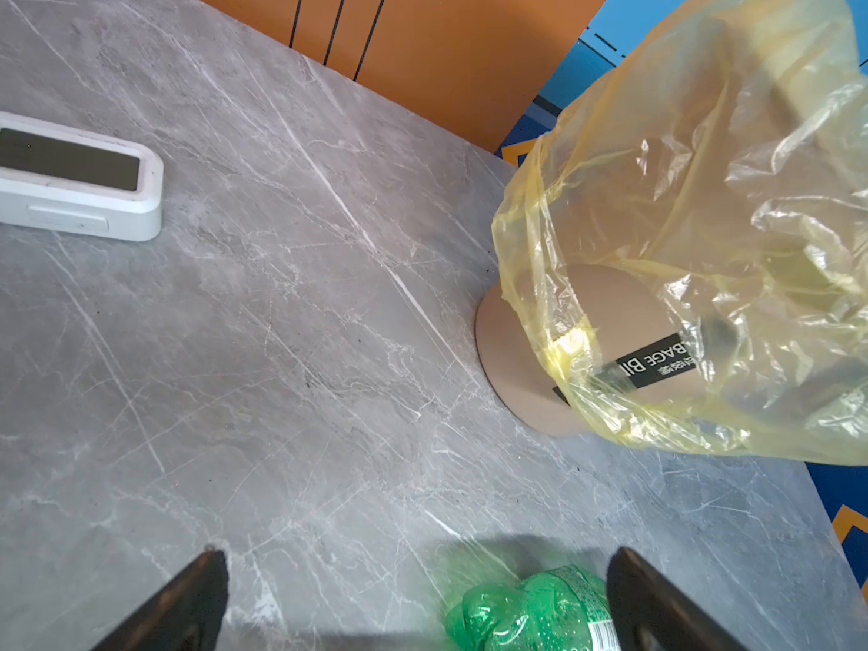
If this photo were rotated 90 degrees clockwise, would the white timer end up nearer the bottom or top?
top
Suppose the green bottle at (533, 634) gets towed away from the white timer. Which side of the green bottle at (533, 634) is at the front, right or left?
right
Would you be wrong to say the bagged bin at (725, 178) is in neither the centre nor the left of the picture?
no
